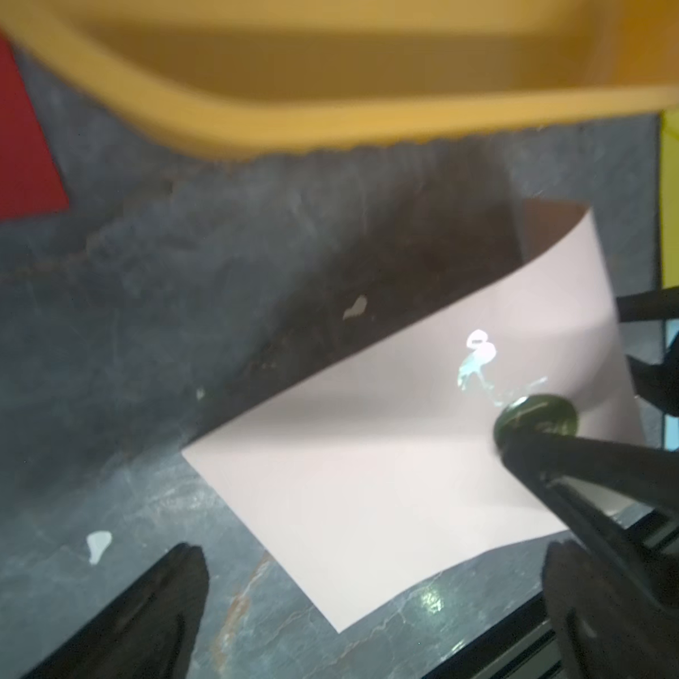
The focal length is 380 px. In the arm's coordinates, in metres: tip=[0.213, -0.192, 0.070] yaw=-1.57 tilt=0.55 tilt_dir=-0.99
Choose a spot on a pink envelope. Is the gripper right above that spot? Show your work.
Pink envelope: at (361, 482)
Where the gripper would land: (316, 474)
Gap right in the image: about 0.017 m
Gap up in the image: about -0.005 m
Image right, in the arm's axes = (cos(yaw), sin(yaw)) = (cos(-1.57), sin(-1.57)) = (0.001, -1.000)
Image up, in the arm's axes = (-sin(yaw), cos(yaw)) = (1.000, 0.001)
Move = gap right * image right + gap up * image up = 0.017 * (0.001, -1.000) + (-0.005) * (1.000, 0.001) = (-0.005, -0.017) m
Goal = tip + move = (0.213, -0.192) + (-0.005, -0.017) = (0.208, -0.209) m
Length of the move = sqrt((-0.005)^2 + (-0.017)^2) = 0.018 m
Lined up (within 0.02 m)? 0.018 < 0.02, so yes
